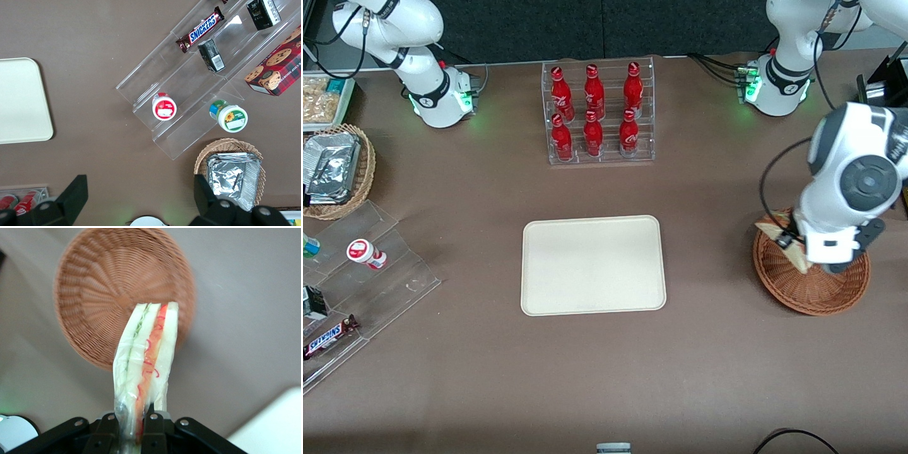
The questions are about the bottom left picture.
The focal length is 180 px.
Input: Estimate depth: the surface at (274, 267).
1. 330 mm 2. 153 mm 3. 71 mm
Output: 1
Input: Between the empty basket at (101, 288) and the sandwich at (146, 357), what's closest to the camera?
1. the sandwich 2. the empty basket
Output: 1
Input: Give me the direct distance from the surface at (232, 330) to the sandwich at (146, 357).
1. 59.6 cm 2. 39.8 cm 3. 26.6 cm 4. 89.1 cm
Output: 3
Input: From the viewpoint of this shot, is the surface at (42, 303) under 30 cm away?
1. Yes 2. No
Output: 2
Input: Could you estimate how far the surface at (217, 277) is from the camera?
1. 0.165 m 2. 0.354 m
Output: 2
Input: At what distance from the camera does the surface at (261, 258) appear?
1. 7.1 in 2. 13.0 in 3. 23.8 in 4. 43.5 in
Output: 2
